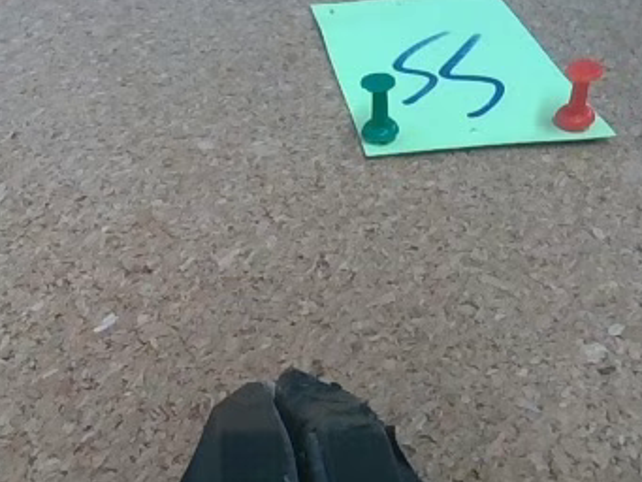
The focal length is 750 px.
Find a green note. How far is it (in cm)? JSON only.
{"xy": [460, 68], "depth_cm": 17.6}
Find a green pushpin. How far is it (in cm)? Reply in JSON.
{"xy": [379, 104], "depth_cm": 15.4}
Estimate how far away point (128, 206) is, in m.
0.14
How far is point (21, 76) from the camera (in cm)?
17.9
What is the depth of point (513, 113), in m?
0.16
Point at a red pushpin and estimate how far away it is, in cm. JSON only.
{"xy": [580, 93], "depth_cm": 15.1}
